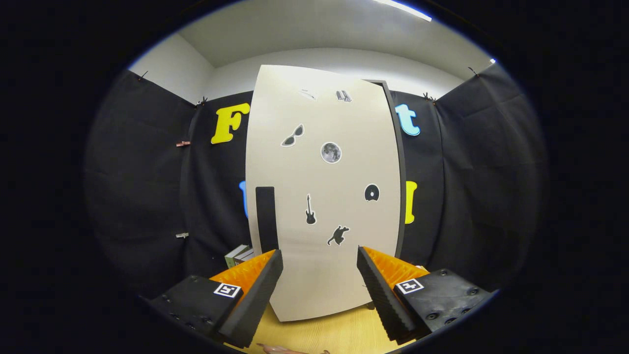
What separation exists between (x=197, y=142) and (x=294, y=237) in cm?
108.1

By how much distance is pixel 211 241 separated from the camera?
0.861 meters

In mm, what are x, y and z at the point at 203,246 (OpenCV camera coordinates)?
(-808, 511, 841)

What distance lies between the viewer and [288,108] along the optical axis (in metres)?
0.351

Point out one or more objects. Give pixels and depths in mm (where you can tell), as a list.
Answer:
- wooden table [320,335]
- black vertical handle [266,219]
- tall pale cabinet [324,196]: 372 mm

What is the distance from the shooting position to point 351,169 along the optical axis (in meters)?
0.387

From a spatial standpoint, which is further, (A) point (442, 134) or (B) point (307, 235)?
(A) point (442, 134)

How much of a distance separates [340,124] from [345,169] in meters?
0.135

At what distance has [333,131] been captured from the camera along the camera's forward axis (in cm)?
37.9

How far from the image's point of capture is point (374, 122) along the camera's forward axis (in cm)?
40.1

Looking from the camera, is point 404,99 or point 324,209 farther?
point 404,99

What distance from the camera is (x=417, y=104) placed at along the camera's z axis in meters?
0.938

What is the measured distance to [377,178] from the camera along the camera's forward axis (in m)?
0.398

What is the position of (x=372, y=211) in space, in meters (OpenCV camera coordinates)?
(0.142, 0.082, 0.394)

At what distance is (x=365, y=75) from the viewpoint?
0.968 m

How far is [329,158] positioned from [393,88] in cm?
113.8

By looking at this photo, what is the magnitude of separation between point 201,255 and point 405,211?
127.5cm
